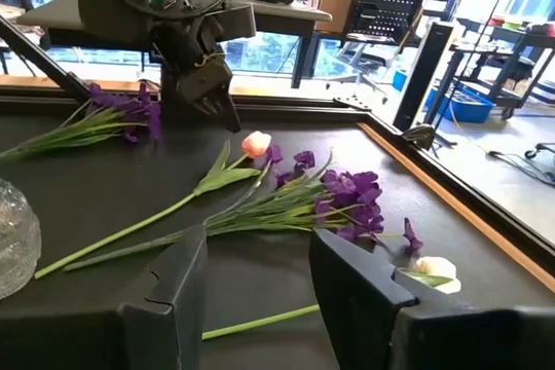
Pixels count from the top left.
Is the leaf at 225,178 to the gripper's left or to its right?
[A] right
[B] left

[B] left

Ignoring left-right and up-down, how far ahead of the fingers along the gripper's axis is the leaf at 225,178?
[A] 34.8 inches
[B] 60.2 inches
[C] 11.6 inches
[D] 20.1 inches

[C] 11.6 inches

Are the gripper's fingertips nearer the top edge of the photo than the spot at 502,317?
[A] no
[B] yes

[B] yes

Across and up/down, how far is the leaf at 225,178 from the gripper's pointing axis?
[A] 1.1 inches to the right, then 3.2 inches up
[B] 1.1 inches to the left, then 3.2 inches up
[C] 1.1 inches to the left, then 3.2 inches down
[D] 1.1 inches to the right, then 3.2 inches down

[C] 1.1 inches to the left, then 3.2 inches down

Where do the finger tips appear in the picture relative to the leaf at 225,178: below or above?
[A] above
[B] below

[B] below

